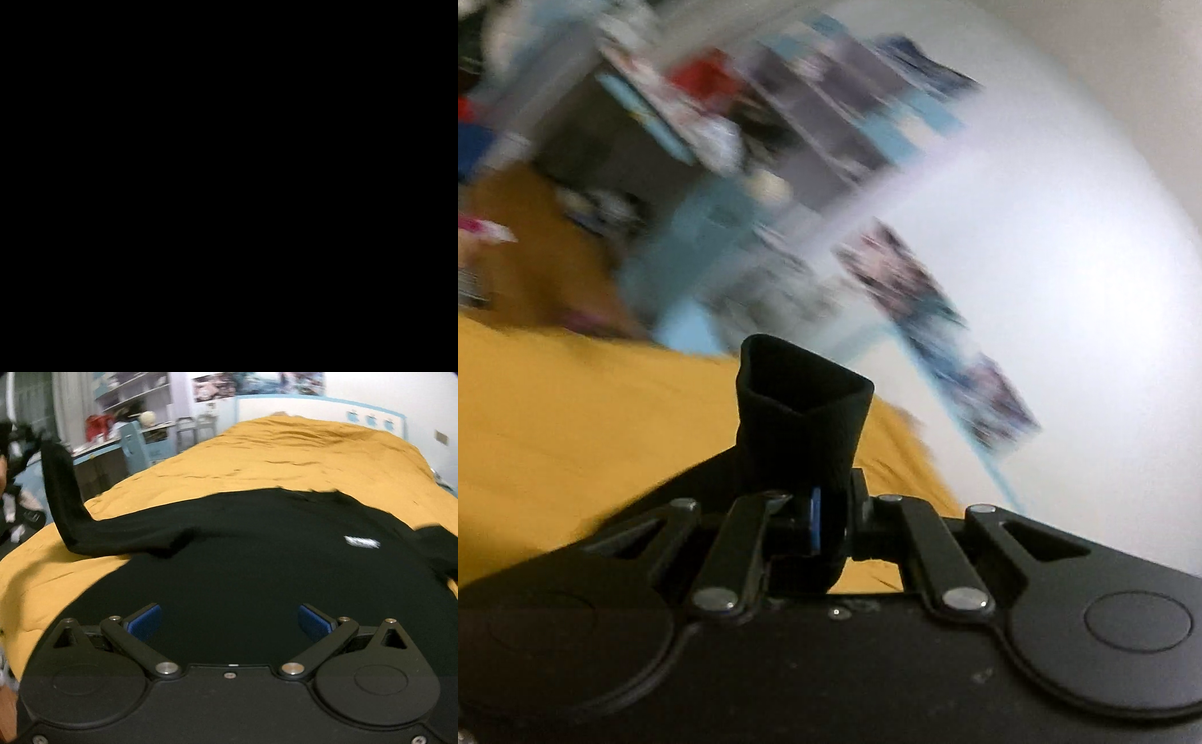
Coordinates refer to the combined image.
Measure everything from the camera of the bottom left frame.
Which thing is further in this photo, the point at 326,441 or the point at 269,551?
the point at 326,441

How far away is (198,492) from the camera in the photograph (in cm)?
56.0

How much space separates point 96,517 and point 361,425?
6.400 feet

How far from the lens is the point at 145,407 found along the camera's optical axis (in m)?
1.860

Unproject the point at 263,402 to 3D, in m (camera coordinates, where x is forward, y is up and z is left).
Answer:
(1.504, 1.375, -0.313)

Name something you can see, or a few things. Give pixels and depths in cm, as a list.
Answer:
- blue chair (137, 446): 104.5 cm
- yellow bedspread (286, 452): 102.9 cm

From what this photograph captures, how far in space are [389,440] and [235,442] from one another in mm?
1204

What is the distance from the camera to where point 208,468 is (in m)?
0.776

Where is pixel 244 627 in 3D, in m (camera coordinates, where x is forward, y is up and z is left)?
(0.212, -0.071, -0.017)

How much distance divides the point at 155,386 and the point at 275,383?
1172mm

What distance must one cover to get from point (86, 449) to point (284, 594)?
2159mm

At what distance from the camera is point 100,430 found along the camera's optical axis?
1790 mm

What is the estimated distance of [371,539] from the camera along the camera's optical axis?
0.334 metres

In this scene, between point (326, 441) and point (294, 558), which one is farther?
point (326, 441)

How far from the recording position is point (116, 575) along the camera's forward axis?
285mm

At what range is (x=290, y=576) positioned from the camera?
27.3 centimetres

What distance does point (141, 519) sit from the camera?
1.460 feet
